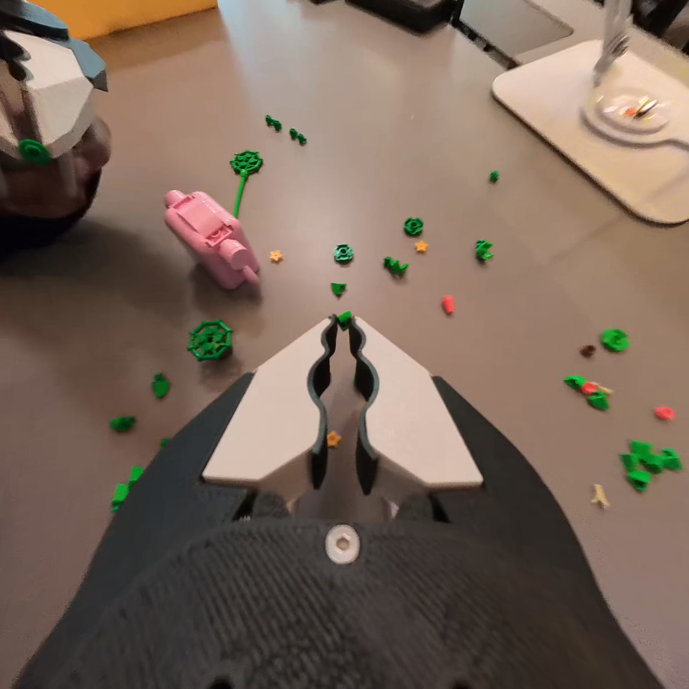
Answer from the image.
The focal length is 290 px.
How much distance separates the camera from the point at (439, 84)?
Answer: Maybe 308 millimetres.
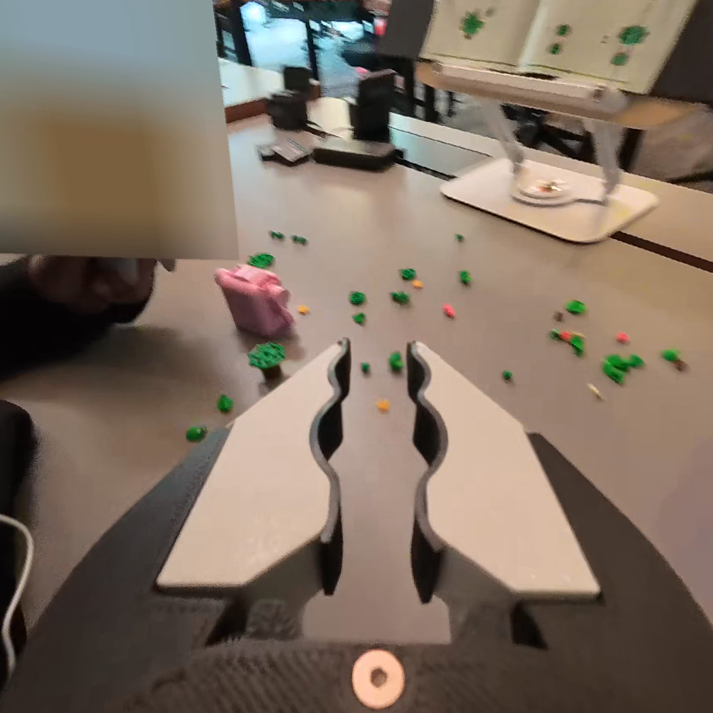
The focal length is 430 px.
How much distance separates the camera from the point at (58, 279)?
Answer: Maybe 356 millimetres.
